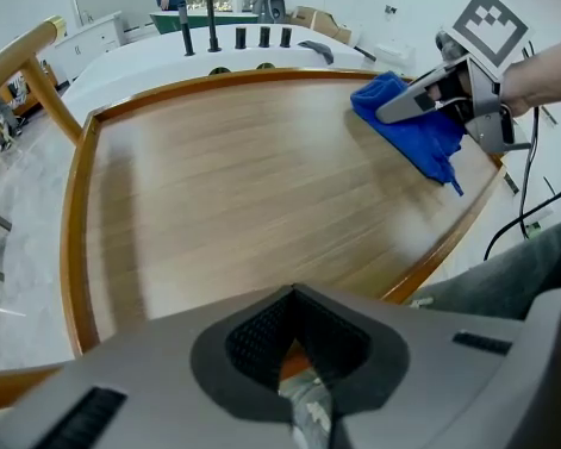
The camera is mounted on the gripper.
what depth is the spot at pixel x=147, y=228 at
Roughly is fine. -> roughly 13 centimetres
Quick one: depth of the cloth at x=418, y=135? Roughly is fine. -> roughly 16 centimetres
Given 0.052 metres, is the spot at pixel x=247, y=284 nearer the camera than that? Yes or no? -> no
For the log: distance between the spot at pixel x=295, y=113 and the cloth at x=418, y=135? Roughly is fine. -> roughly 15 centimetres
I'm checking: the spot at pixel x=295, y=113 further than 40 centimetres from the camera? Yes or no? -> no
